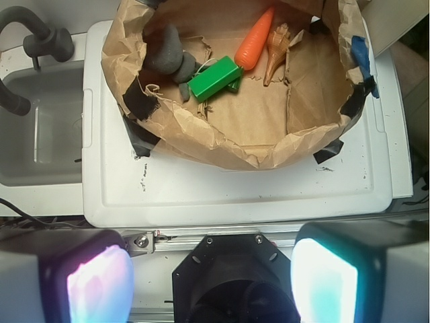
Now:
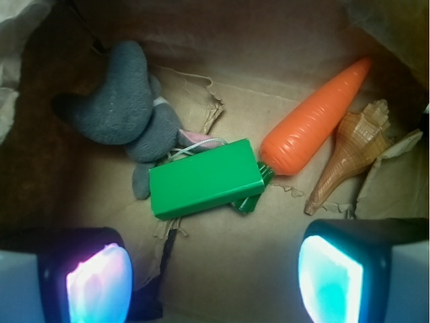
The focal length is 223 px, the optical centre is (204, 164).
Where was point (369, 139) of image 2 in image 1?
[280, 41]
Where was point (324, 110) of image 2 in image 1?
[257, 34]
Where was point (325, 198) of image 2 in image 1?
[271, 75]
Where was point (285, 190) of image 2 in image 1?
[252, 78]
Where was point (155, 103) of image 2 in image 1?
[183, 51]
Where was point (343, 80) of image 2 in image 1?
[262, 19]
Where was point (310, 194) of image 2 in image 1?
[264, 77]
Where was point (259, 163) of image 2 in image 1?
[235, 65]
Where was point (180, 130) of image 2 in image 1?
[196, 60]
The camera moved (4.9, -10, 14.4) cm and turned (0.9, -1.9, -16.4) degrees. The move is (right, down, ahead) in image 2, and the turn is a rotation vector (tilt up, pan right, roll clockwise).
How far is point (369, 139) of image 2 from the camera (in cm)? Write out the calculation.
Match in image 1: (280, 41)
Lens distortion: too large to triangulate
Estimated depth ≈ 11.9 cm
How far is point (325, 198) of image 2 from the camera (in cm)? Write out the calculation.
Match in image 1: (271, 75)
Lens distortion: small
Corrected for the turn = (271, 75) rotated by (-0.9, 1.9, 16.4) degrees = (301, 102)
Shift in y = 102 − 198 = -96 px
Pixels from centre = 102 − 164 = -62 px
Depth = (focal length × move down − pixels from centre × move ahead) ÷ shift = (223 × (-10) − (-62) × 14.4) ÷ (-96) = (-2230 − (-892.8)) ÷ (-96) = -1337.2 ÷ (-96) = 13.9 cm
